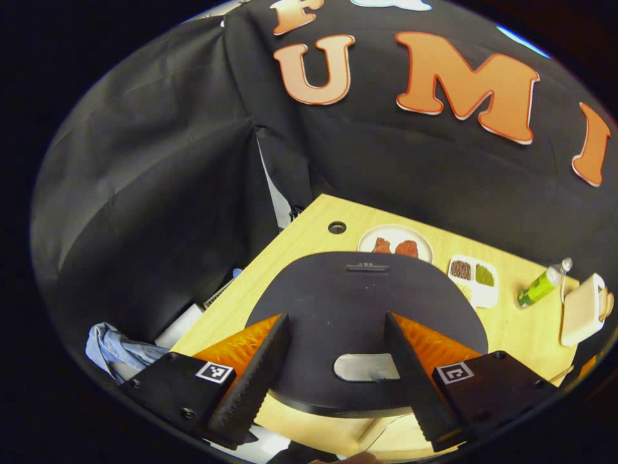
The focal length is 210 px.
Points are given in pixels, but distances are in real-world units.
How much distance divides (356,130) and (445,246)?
47.4 centimetres

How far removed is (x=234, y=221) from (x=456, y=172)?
3.204 feet

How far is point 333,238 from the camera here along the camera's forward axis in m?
0.603

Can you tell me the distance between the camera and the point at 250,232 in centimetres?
116.5

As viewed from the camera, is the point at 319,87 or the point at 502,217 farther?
the point at 319,87

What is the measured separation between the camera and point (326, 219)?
0.680 meters

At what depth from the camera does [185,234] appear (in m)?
0.749

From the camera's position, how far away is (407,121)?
41.3 centimetres

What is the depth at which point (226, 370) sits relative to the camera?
6.7 cm

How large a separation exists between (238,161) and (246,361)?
921 millimetres

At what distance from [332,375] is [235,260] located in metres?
1.116

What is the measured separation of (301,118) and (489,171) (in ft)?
2.072

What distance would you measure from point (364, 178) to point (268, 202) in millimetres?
680

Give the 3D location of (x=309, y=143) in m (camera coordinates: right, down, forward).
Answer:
(-0.005, -0.379, 0.714)

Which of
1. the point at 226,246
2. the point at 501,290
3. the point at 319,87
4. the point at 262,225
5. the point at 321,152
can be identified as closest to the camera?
the point at 501,290

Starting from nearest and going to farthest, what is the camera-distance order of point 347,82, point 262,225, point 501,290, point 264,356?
point 264,356 → point 501,290 → point 347,82 → point 262,225

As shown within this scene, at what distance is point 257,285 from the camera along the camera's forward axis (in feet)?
1.623

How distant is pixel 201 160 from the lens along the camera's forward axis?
26.48 inches

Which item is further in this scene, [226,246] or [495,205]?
[226,246]

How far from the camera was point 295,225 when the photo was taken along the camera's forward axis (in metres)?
0.672

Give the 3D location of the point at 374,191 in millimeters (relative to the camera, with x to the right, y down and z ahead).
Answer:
(226, -161, 676)

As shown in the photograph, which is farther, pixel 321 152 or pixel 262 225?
pixel 262 225

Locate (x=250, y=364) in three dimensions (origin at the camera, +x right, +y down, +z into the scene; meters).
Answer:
(-0.032, 0.074, 0.080)
